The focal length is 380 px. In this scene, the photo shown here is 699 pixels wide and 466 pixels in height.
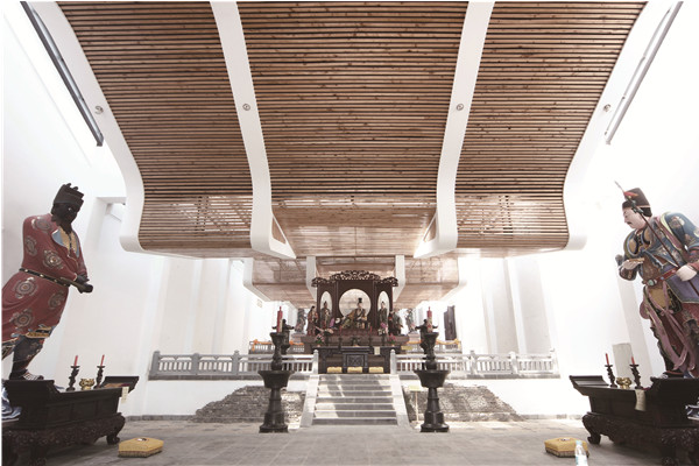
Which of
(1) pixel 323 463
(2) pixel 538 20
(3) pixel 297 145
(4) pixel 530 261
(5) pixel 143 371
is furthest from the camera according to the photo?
(4) pixel 530 261

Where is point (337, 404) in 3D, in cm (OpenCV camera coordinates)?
(-26, 365, 798)

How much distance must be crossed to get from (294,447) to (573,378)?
12.0 feet

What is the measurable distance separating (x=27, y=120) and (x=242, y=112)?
3359 millimetres

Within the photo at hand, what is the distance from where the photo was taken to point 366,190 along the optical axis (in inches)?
263

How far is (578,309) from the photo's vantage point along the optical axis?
32.7ft

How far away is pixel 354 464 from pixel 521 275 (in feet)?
34.6

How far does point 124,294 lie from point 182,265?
2442mm

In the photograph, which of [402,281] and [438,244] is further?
[402,281]

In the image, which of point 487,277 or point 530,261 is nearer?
point 530,261

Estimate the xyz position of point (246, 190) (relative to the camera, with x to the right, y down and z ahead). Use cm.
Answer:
(-177, -73, 646)

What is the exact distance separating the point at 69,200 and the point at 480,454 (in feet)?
17.8

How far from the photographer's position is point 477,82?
17.4 feet

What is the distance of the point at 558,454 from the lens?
12.4 ft

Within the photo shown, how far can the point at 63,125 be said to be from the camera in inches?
262

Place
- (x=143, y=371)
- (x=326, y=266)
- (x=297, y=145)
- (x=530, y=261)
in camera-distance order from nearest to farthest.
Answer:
1. (x=297, y=145)
2. (x=143, y=371)
3. (x=530, y=261)
4. (x=326, y=266)

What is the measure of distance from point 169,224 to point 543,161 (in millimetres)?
6372

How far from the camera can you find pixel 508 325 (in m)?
13.9

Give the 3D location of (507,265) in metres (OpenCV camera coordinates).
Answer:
(5.55, 1.13, 13.23)

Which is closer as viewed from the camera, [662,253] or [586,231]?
[662,253]

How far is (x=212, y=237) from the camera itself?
6566 mm

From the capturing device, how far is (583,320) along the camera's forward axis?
9820 mm

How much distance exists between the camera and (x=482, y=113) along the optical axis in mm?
5609
